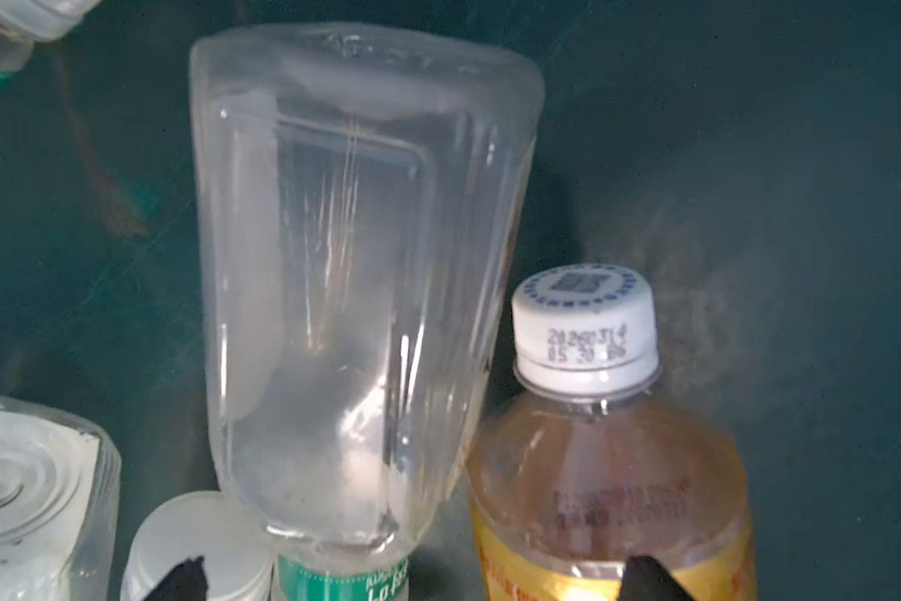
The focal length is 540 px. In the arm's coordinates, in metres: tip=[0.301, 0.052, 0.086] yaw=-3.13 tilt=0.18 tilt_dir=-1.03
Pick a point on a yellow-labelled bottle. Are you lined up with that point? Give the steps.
Yellow-labelled bottle: pixel (606, 503)
Going straight down, the gripper lands at: (420, 374)
Offset right in the image: about 0.042 m
Offset up in the image: about 0.000 m
Image right, in the arm's axes = (cos(yaw), sin(yaw)) = (cos(-3.13), sin(-3.13)) = (-1.000, -0.012)
Image up, in the arm's axes = (-sin(yaw), cos(yaw)) = (0.012, -1.000)
Move = offset right * image right + offset up * image up = 0.042 * (-1.000, -0.012) + 0.000 * (0.012, -1.000) = (-0.042, -0.001) m
Goal = tip + move = (0.301, 0.052) + (-0.042, -0.001) = (0.259, 0.051) m
Length of the move = sqrt((-0.042)^2 + (-0.001)^2) = 0.042 m
Lined up (within 0.02 m)? 0.042 >= 0.02, so no
